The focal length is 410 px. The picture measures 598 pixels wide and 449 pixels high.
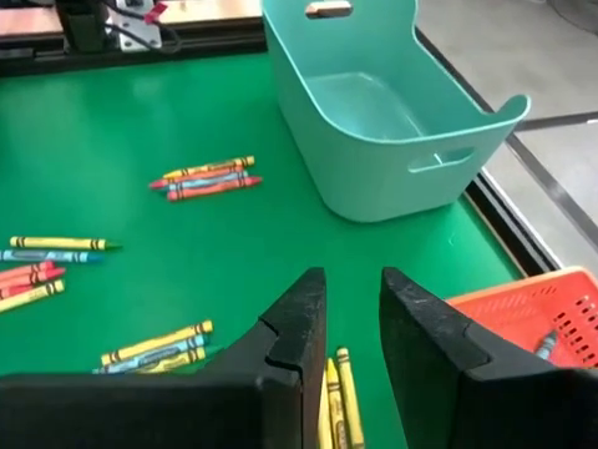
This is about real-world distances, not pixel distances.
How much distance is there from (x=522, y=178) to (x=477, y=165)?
156.8cm

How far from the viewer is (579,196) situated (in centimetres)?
164.2

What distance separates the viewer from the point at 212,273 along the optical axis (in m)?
0.350

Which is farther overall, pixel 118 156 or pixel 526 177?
pixel 526 177

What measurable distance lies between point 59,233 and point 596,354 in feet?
1.474

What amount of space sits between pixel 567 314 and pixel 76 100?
0.550m

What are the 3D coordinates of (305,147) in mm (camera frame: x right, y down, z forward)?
(7, -75, 397)

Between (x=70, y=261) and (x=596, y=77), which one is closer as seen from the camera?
(x=70, y=261)

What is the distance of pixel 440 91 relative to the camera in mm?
438

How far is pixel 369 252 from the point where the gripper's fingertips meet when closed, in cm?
26.5

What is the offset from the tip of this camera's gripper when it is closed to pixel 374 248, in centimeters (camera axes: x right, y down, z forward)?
(5.4, 0.4, 26.4)

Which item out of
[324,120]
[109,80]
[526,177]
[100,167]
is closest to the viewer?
[324,120]

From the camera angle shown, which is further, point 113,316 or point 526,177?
point 526,177

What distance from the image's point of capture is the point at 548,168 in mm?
1739

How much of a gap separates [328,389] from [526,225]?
247mm

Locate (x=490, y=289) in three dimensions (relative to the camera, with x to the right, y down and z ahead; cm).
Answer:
(13.7, 4.7, 28.4)

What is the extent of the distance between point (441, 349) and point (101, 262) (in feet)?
1.125

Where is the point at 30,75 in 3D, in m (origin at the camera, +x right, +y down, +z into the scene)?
(-0.330, -0.184, 0.512)

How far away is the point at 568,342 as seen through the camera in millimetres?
309

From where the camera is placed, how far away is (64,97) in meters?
0.489

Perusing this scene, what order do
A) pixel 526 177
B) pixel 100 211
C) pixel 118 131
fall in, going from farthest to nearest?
pixel 526 177 → pixel 118 131 → pixel 100 211

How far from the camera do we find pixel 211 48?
1.825 feet

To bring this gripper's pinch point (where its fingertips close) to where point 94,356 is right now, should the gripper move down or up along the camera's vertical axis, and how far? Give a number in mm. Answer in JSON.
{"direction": "down", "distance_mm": 78}

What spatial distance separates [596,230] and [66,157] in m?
1.793

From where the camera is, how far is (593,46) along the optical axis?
99.25 inches

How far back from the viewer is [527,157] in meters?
1.780

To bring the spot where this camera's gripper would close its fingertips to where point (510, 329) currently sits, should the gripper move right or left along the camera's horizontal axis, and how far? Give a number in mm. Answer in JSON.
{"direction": "right", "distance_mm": 155}
